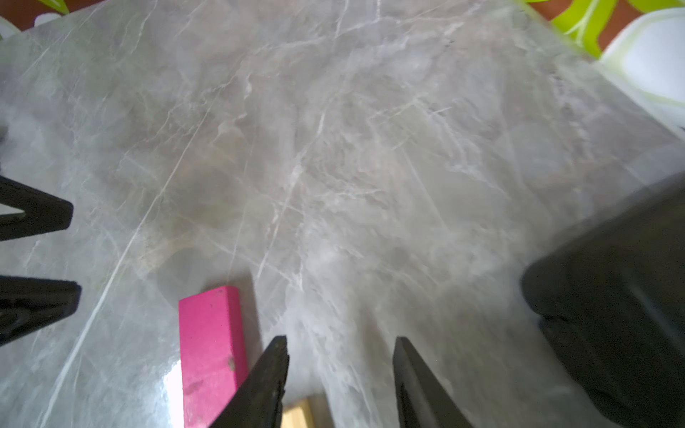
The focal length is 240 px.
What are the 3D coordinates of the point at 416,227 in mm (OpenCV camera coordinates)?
(50, 8, 158)

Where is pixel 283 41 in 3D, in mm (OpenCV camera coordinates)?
(-52, -148, 223)

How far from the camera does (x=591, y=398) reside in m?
0.116

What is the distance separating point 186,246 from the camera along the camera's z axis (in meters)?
0.161

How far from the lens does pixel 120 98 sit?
0.210 metres

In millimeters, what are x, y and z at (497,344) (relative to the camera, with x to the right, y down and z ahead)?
(87, 68, 133)

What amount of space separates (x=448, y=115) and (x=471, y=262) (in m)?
0.105

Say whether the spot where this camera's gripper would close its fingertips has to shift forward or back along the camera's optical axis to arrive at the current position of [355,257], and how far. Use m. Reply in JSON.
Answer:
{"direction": "forward", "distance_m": 0.058}

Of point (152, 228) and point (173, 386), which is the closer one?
point (173, 386)

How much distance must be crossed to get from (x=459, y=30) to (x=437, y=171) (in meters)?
0.138

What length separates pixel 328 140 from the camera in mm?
184

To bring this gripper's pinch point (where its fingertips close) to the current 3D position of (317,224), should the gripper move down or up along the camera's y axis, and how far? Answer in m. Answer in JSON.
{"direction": "up", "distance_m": 0.043}

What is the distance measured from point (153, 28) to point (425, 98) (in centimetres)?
27.3

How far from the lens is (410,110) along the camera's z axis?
18.9 centimetres

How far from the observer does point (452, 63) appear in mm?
203

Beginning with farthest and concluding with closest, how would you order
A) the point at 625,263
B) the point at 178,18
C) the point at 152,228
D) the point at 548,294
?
1. the point at 178,18
2. the point at 152,228
3. the point at 548,294
4. the point at 625,263

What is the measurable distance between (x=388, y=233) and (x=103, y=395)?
0.609ft

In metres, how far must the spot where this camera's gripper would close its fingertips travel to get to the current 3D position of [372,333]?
0.048

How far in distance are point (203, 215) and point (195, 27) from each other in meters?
0.191

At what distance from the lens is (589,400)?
0.402 ft

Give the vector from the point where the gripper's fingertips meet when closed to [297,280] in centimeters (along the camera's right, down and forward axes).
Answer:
(-2.7, -1.1, 5.5)

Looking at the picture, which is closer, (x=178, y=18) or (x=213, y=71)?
(x=213, y=71)

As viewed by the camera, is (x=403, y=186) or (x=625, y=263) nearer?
(x=625, y=263)

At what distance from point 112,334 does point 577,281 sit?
24.5 centimetres

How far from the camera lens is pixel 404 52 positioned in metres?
0.210

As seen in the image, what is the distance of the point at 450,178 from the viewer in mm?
168

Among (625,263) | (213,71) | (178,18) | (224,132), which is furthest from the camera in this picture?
(178,18)
